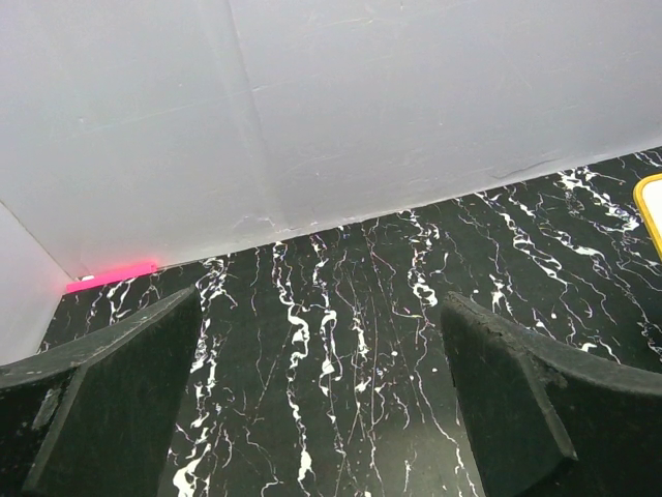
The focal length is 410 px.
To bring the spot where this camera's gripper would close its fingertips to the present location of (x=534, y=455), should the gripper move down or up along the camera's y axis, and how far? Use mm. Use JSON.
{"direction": "down", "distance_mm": 24}

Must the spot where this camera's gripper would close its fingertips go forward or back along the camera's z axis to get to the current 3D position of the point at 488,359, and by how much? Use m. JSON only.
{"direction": "back", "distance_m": 0.041}

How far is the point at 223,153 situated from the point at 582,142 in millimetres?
555

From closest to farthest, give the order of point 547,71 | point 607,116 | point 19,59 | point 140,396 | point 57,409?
point 57,409
point 140,396
point 19,59
point 547,71
point 607,116

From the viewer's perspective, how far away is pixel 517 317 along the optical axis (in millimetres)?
471

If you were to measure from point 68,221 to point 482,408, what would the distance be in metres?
0.69

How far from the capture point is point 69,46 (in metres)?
0.48

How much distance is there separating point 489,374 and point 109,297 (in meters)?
0.67

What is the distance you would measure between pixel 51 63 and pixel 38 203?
217mm

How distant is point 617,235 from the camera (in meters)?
0.53

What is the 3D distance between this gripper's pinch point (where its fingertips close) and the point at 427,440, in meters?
0.31

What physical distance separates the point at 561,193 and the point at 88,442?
2.236ft

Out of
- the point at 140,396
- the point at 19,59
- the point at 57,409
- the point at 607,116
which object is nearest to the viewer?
the point at 57,409

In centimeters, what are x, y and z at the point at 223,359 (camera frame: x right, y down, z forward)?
(-12.6, 13.7, 51.2)

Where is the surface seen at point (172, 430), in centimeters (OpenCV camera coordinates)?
(-4.6, 5.5, 12.3)

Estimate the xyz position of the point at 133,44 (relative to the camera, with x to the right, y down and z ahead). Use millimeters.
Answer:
(-230, -251, 487)

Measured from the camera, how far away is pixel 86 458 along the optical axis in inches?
3.03

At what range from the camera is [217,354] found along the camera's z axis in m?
0.52

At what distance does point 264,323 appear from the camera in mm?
543

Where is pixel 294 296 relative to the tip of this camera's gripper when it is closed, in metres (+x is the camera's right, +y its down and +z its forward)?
(-0.039, 0.044, 0.419)

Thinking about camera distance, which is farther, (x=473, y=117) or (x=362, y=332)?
(x=473, y=117)

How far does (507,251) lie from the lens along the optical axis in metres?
0.55

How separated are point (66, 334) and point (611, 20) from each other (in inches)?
34.56

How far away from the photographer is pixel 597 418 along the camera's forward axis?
0.217ft

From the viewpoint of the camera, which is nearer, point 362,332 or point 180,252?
point 362,332

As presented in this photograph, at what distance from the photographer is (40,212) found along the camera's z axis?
61.6 centimetres

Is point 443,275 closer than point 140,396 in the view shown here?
No
